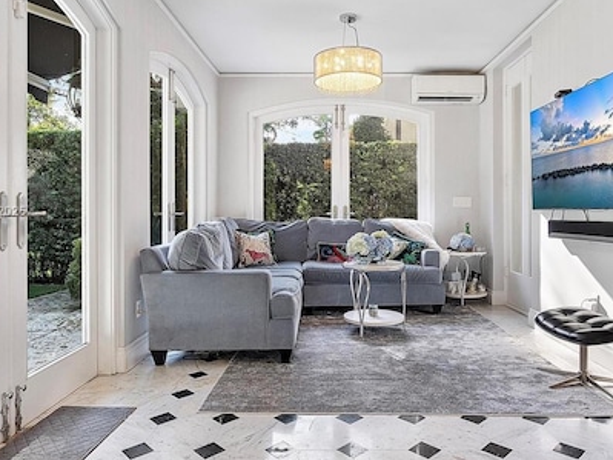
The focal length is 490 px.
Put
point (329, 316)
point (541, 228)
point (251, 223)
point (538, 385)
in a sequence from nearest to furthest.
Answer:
point (538, 385)
point (541, 228)
point (329, 316)
point (251, 223)

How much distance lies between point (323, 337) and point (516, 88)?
317cm

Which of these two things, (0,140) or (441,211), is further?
(441,211)

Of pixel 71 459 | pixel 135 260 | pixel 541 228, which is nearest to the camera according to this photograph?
pixel 71 459

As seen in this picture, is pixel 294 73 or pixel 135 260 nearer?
pixel 135 260

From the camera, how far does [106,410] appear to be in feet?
8.51

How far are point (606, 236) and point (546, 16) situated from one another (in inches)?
78.8

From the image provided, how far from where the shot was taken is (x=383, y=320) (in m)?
3.99

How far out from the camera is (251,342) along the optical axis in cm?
330

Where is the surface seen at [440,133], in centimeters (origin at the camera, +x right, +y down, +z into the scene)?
(162, -117, 588)

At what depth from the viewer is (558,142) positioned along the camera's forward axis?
11.2 feet

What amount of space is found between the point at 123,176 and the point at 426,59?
11.5 feet

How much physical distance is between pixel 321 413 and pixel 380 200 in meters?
3.83

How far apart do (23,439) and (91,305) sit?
922mm

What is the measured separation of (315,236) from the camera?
5.54m

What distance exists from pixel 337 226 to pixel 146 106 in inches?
103

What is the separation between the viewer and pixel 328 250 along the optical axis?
5.39 meters

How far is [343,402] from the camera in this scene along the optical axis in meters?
2.65

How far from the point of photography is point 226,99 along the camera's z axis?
5.95 meters

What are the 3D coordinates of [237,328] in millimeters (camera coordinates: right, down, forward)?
(-451, 644, 3293)

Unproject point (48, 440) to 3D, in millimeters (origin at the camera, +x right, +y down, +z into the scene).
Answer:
(-1134, 924, 2245)

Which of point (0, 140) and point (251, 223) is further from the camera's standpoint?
point (251, 223)

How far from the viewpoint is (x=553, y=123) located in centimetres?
348
